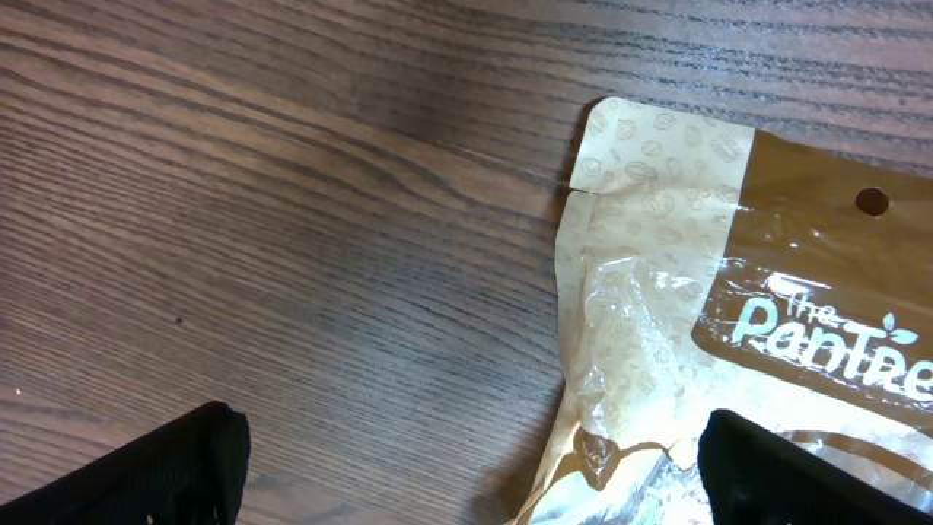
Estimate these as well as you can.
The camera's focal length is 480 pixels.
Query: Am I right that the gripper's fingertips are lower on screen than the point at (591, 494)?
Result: No.
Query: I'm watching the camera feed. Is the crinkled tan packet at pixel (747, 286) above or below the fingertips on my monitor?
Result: The crinkled tan packet at pixel (747, 286) appears above the fingertips in the picture.
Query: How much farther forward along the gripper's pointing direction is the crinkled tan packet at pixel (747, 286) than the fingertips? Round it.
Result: 6 centimeters ahead.
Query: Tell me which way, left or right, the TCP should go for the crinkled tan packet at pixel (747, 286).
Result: Easy: right.
